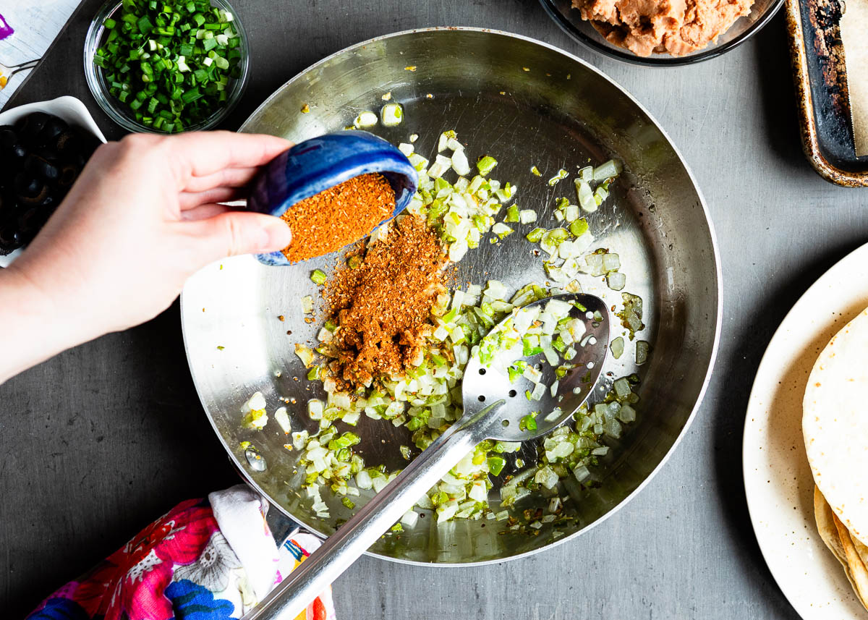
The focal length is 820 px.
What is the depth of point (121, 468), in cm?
48.8
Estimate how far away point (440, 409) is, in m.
0.477
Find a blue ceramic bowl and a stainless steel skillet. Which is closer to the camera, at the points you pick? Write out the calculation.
Blue ceramic bowl: pixel (327, 173), depth: about 37.3 cm
Stainless steel skillet: pixel (520, 137), depth: about 47.9 cm
Comparison: 37.3 < 47.9
Closer: blue ceramic bowl
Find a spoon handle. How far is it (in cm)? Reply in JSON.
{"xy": [364, 526], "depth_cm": 39.4}
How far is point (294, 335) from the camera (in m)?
0.480
